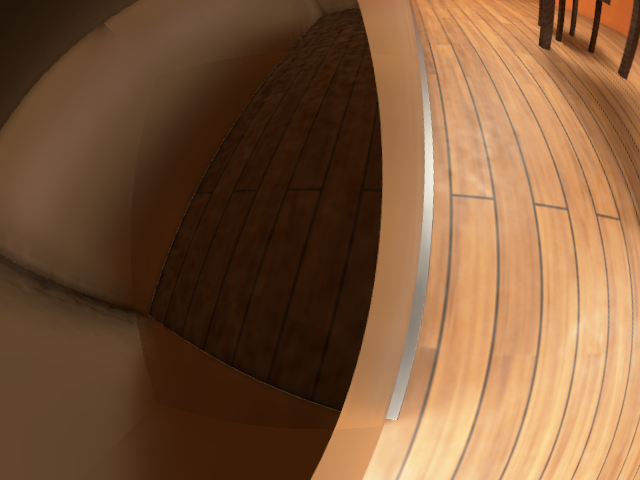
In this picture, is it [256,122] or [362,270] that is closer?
[362,270]

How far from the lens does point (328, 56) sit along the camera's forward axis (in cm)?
111.1

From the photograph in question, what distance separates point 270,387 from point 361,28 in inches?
79.44

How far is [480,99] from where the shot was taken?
630 millimetres

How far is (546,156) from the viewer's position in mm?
465

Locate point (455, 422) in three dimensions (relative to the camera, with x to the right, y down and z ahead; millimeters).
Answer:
(274, 368, 333)

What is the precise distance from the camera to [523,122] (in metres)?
0.534

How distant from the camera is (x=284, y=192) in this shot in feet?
2.423

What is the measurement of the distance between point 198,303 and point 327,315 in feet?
1.415

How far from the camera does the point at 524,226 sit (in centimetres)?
43.6

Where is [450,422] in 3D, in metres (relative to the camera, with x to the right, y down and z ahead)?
(0.263, 0.368, 0.338)

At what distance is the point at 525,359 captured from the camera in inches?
12.92

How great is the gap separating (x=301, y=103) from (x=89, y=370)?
3.657 ft

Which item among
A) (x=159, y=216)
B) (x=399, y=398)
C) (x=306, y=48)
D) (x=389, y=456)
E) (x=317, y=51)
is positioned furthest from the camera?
(x=306, y=48)

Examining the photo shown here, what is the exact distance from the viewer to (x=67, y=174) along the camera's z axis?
1.409ft

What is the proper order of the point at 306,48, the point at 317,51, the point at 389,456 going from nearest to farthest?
the point at 389,456 → the point at 317,51 → the point at 306,48

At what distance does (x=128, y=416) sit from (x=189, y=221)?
0.824m

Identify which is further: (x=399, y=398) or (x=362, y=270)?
(x=362, y=270)

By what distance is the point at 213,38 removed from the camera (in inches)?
32.04

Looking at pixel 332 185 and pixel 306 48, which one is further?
pixel 306 48

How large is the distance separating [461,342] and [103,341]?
2.365ft

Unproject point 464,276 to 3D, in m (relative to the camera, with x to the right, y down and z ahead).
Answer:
(0.314, 0.079, 0.456)

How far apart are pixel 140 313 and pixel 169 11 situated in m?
1.274
